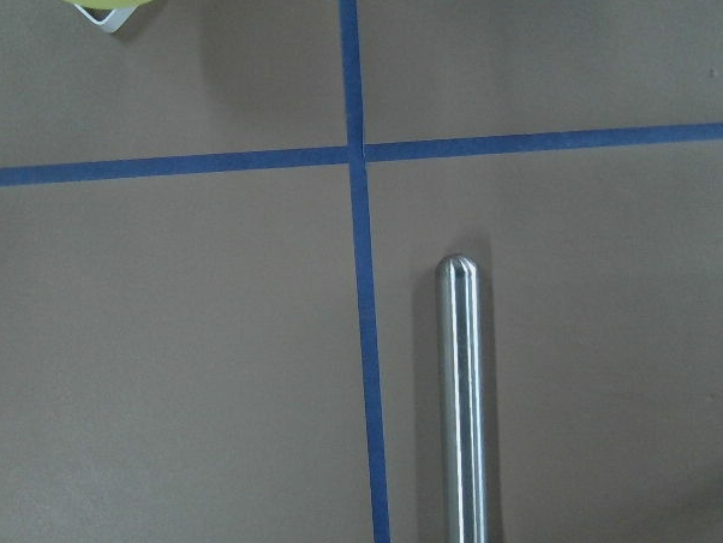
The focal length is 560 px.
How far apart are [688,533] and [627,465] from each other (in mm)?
62

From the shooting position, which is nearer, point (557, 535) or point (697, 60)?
point (697, 60)

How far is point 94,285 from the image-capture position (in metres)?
0.31

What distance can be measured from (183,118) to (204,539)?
9.64 inches

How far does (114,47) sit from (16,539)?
289mm

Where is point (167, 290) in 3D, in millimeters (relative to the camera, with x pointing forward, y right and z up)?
(315, -109, -11)

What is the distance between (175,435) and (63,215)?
0.14m

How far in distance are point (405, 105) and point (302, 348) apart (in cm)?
15.0

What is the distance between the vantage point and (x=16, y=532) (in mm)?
325

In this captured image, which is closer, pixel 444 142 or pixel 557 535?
pixel 444 142

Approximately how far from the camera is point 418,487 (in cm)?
33.3

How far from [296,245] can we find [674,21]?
247 millimetres

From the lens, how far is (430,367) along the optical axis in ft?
1.07

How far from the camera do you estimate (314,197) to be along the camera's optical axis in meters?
0.31

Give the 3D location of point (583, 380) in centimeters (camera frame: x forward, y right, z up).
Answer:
(33.2, 13.2, -6.5)

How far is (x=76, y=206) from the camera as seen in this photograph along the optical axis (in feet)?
1.01

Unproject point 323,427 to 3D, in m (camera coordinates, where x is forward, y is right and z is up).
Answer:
(0.327, -0.022, -0.091)

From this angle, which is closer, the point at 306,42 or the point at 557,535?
the point at 306,42

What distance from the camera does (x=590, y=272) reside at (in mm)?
326

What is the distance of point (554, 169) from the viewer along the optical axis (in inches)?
12.56

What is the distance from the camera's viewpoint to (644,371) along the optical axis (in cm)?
33.3
